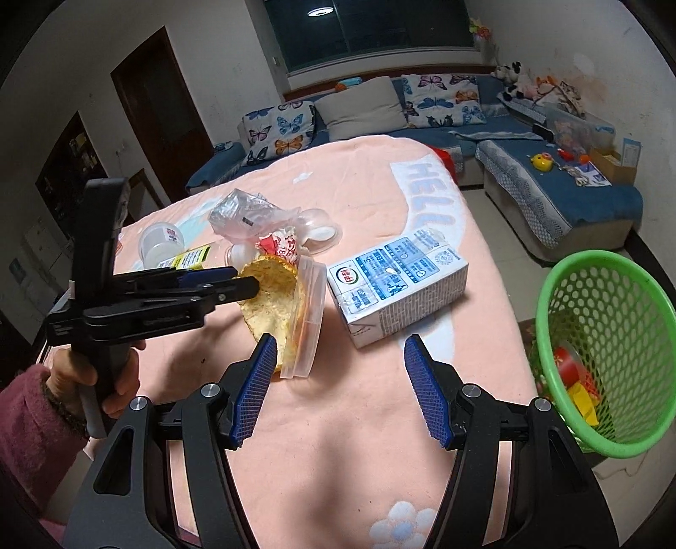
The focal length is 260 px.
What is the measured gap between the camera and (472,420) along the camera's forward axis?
6.0 cm

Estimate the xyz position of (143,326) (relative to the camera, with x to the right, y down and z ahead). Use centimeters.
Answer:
(-11.5, 3.2, 11.7)

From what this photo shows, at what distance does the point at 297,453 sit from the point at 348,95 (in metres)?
2.062

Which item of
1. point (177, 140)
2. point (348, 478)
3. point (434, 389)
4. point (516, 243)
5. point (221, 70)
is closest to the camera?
point (434, 389)

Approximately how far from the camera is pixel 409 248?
0.216m

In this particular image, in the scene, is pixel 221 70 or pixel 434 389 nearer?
pixel 434 389

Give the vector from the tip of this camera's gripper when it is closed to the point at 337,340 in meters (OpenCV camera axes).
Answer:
(-0.003, 0.021, 0.088)

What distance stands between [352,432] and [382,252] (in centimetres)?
14.6

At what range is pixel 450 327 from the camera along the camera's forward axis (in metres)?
0.198

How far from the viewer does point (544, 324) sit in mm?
192

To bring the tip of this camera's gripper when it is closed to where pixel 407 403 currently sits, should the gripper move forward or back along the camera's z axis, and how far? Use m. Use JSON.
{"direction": "forward", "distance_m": 0.035}

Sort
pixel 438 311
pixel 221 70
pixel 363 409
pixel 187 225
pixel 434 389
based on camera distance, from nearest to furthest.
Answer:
pixel 434 389, pixel 363 409, pixel 438 311, pixel 187 225, pixel 221 70

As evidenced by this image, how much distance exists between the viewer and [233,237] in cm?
28.0

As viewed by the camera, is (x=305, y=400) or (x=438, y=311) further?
(x=438, y=311)

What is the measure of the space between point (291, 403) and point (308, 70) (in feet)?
9.437

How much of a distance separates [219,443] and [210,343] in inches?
8.73

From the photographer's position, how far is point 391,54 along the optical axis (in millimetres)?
1884

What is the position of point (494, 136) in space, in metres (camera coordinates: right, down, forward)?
(0.946, -0.837, 1.236)

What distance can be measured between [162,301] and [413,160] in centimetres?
46.0

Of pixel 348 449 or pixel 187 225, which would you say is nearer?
pixel 348 449

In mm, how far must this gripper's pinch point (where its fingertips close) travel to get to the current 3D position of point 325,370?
81

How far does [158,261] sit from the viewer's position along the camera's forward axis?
0.311 metres

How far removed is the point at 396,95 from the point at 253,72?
120.8 cm

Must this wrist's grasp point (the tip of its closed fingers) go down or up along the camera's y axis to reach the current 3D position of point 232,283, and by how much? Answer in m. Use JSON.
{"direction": "up", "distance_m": 0.028}

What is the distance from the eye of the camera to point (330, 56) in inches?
80.36

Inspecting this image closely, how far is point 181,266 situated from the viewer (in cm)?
27.7

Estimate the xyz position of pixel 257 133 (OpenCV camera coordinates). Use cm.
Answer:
(-64.9, -109.4, 176.9)
